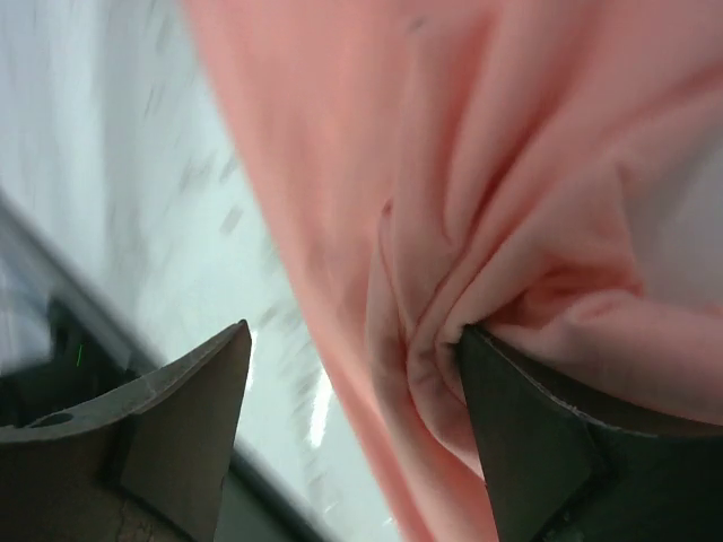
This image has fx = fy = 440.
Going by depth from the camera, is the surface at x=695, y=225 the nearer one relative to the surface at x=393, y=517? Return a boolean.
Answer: True
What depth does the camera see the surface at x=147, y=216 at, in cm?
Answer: About 29.0cm
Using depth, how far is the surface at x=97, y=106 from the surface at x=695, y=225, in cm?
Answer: About 34.3cm
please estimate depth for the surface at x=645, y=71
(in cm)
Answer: About 10.5cm
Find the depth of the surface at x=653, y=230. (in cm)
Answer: About 11.3cm
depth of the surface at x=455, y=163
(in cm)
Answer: About 13.5cm
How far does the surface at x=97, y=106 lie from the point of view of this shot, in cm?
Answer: About 30.2cm
